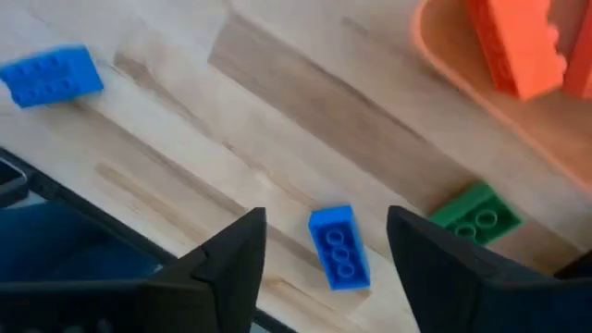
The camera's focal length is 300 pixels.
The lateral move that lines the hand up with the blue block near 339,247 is 1.8 cm to the right.
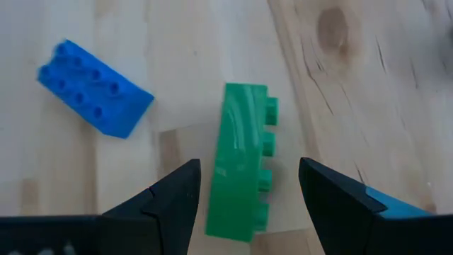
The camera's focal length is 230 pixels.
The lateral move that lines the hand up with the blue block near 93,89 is 8.8 cm to the left.
